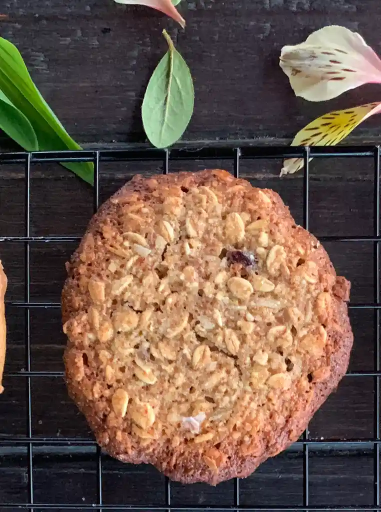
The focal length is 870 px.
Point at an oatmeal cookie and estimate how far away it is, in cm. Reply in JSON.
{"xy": [200, 326], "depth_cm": 26.4}
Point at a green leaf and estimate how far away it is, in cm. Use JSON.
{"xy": [168, 100], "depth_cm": 30.1}
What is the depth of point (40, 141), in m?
0.305
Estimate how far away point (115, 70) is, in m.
0.309
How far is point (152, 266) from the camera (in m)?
0.265
